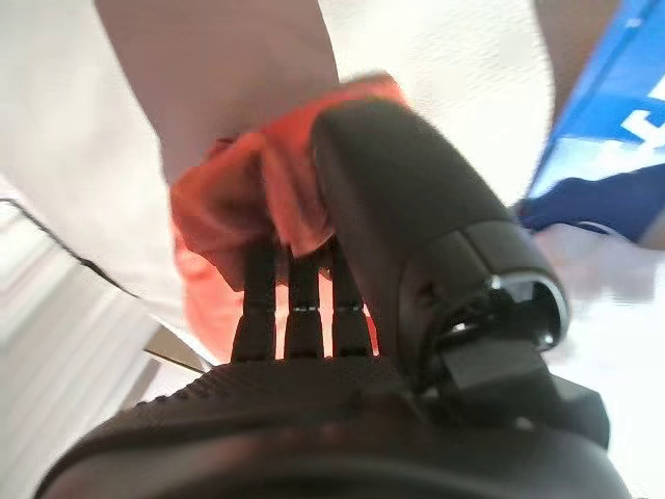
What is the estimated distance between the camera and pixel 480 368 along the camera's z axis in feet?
0.151

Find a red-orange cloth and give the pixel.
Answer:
[223, 217]
